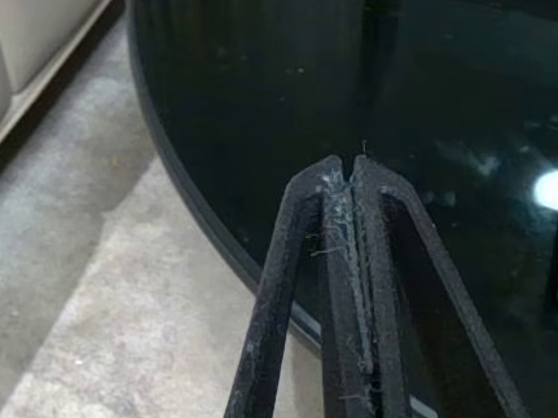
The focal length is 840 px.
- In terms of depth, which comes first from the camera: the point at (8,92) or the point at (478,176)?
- the point at (478,176)
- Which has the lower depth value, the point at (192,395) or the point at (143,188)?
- Pretty sure it's the point at (192,395).
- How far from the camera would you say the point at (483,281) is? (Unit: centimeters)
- It's 45.7cm away.
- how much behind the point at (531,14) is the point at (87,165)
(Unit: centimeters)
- 52.7cm more distance.
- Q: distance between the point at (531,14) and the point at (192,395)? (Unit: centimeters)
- Around 53.0cm, point to point.
